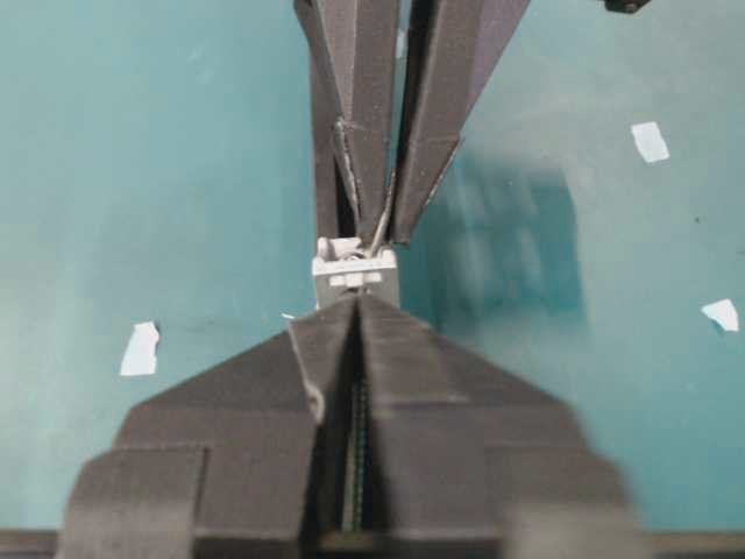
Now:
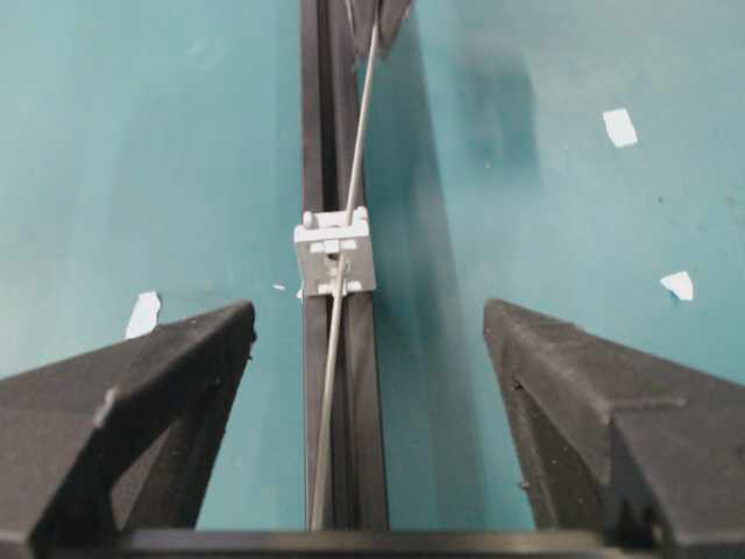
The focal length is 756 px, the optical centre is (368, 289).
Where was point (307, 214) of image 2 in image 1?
[322, 241]
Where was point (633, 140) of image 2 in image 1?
[665, 156]
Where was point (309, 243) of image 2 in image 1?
[328, 277]
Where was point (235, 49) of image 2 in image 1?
[237, 57]
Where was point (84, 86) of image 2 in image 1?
[74, 97]
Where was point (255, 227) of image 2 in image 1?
[261, 250]
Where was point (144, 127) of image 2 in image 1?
[140, 141]
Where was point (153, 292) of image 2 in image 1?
[150, 323]
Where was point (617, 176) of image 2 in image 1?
[650, 195]
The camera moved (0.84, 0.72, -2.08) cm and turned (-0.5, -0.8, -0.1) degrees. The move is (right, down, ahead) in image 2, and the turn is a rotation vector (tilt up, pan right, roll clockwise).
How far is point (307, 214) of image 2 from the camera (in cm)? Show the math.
In image 1: (322, 241)
Lens distortion: small
With the camera's turn undone = (322, 241) rotated by (0.5, 0.8, 0.1) degrees = (333, 234)
Disparity in x = 333 - 307 = 26 px
Pixels from centre = 333 - 368 = -35 px
Depth = (focal length · move right - pixels from centre · move ahead) / disparity = (756 · 0.84 - (-35) · (-2.08)) / 26 = (635.04 - 72.8) / 26 = 562.24 / 26 = 21.6 cm
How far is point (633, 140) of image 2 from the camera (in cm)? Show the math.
In image 1: (665, 156)
Lens distortion: small
With the camera's turn undone = (665, 156) rotated by (0.5, 0.8, 0.1) degrees = (678, 149)
Disparity in x = 678 - 633 = 45 px
Pixels from centre = 678 - 368 = 310 px
Depth = (focal length · move right - pixels from centre · move ahead) / disparity = (756 · 0.84 - 310 · (-2.08)) / 45 = (635.04 - (-644.8)) / 45 = 1279.84 / 45 = 28.4 cm
